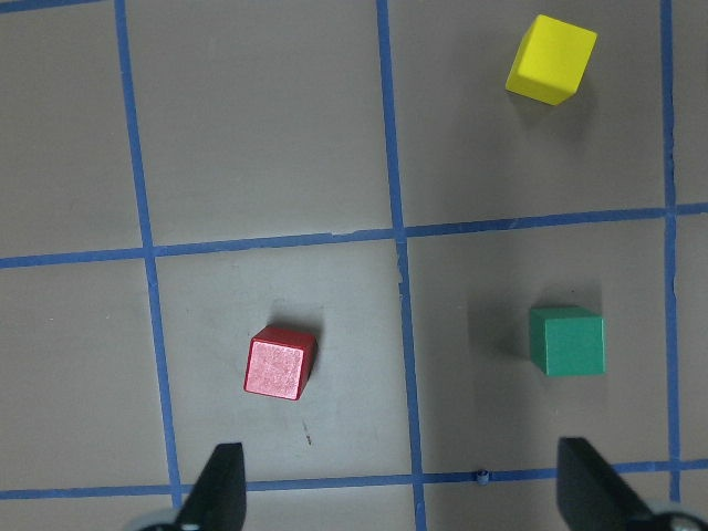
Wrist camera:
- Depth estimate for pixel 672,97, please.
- It's roughly 44.5 cm from the lens.
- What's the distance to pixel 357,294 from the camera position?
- Estimated at 48.0 cm.
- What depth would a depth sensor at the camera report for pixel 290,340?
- Estimated at 45.5 cm.
